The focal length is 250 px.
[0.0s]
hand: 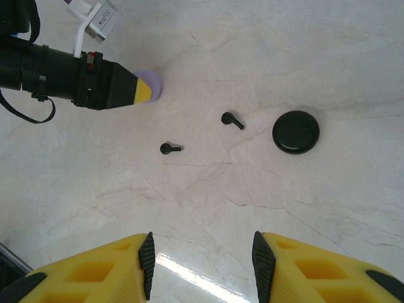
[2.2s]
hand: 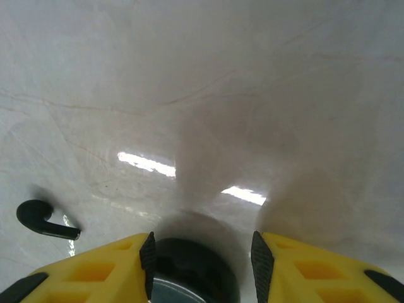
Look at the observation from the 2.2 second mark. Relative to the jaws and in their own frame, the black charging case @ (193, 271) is 0.3 cm left, 0.7 cm down and 0.6 cm back.
